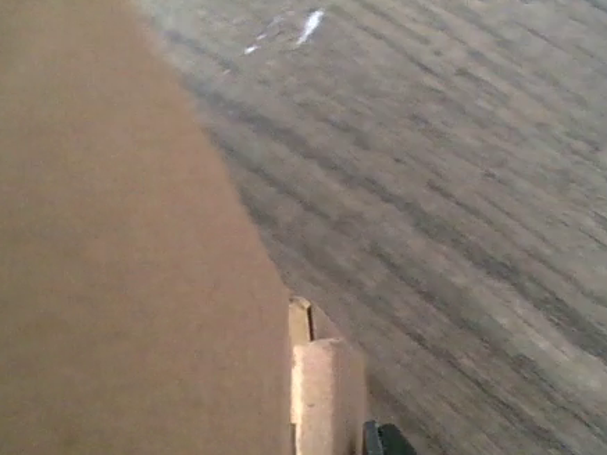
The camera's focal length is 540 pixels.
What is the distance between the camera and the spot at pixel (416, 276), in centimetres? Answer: 12.5 cm
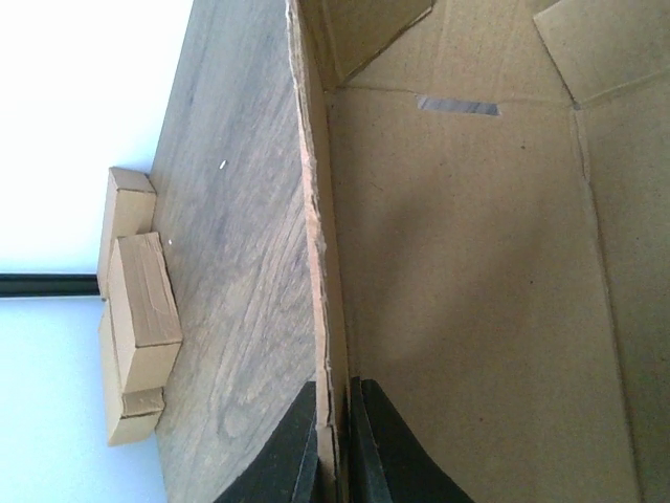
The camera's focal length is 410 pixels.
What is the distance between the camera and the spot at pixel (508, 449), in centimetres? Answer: 11.4 cm
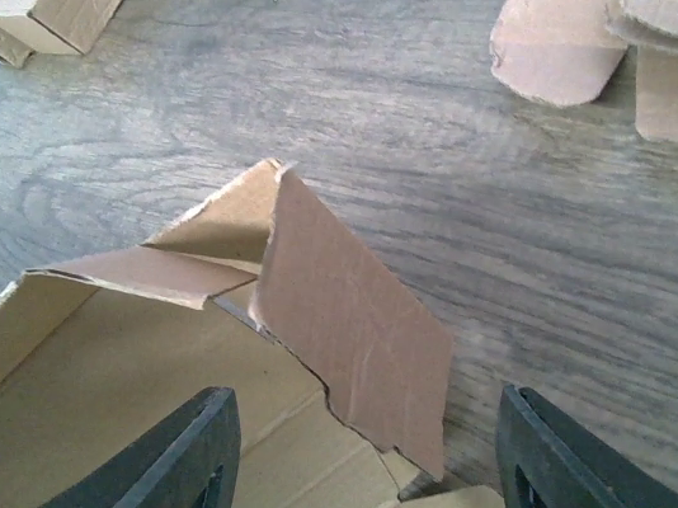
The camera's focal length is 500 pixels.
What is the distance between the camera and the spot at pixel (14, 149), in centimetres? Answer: 44.3 cm
